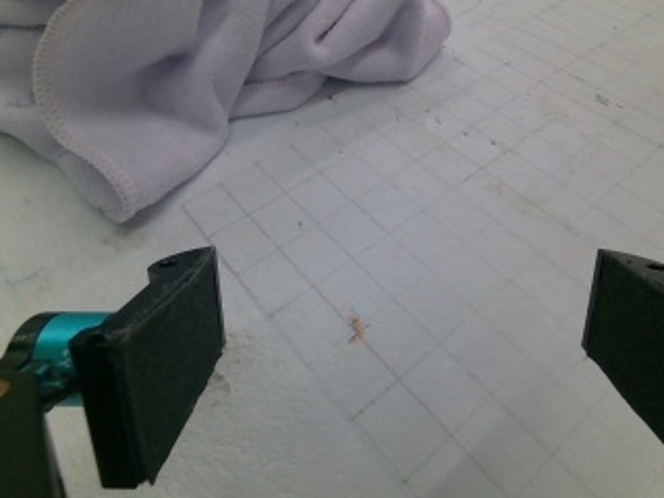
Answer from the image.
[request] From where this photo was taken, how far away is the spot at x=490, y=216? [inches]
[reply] 7.5 inches
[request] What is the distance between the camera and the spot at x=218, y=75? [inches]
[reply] 8.2 inches
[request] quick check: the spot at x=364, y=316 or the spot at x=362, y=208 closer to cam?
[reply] the spot at x=364, y=316
